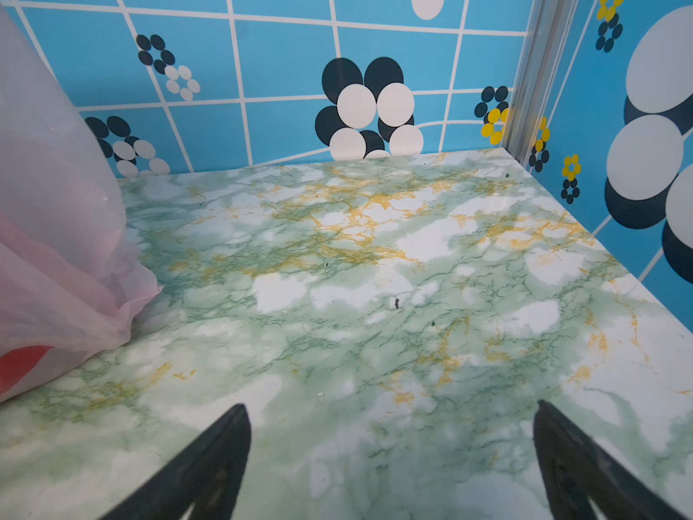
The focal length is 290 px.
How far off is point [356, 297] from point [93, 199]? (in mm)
175 millimetres
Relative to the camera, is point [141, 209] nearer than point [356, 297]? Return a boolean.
false
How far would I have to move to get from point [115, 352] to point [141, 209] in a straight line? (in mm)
185 millimetres
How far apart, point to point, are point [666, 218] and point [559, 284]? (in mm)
136 millimetres
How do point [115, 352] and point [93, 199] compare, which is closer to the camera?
point [93, 199]
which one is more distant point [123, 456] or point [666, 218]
point [666, 218]
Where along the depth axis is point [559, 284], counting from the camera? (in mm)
221 millimetres
